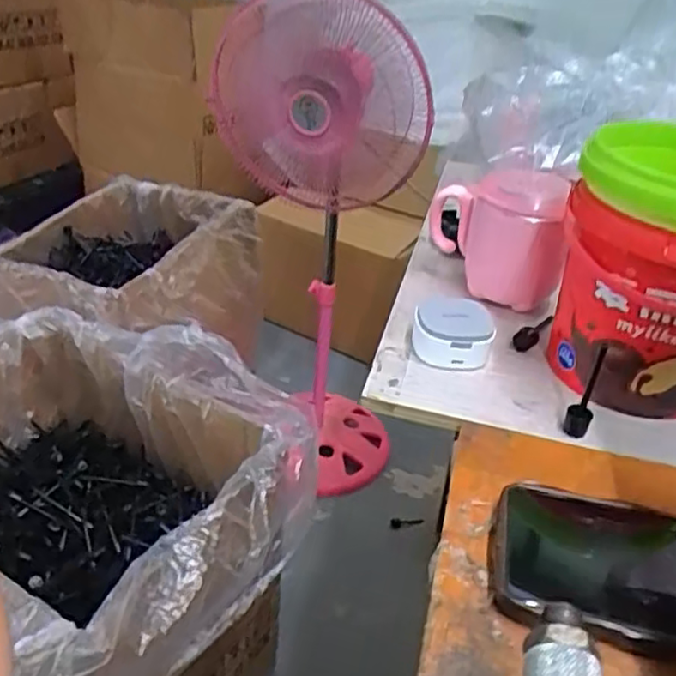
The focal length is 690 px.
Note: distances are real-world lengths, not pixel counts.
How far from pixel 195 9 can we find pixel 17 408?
103.4cm

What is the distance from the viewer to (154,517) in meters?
0.858

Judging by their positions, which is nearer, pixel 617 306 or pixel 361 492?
pixel 617 306

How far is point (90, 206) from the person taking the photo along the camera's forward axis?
1.346 metres

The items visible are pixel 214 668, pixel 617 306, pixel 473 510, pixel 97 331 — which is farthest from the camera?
pixel 97 331

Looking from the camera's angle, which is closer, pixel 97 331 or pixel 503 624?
pixel 503 624

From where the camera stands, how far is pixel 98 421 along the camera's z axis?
0.996 m

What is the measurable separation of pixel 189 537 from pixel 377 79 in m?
0.697

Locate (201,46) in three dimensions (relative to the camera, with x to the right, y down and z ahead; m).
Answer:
(-0.306, -0.651, 1.525)

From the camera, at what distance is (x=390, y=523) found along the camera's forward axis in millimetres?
1286

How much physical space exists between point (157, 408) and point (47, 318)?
213mm

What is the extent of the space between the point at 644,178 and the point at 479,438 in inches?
6.74

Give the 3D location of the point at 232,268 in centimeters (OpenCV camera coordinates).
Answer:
(-19.9, -13.1, 129.5)

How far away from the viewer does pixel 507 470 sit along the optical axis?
0.386m

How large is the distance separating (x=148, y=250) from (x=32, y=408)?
0.525 metres

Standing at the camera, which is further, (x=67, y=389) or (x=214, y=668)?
(x=67, y=389)

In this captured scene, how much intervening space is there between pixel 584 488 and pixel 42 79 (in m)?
2.343

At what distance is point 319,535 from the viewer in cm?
124.7

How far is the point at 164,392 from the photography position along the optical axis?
85.7 centimetres

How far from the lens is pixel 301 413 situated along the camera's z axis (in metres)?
0.822

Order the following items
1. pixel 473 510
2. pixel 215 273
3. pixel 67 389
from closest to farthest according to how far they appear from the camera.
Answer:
pixel 473 510, pixel 67 389, pixel 215 273

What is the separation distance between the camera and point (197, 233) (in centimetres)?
121.4

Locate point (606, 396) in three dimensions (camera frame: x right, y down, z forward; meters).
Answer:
(0.172, 0.038, 0.445)
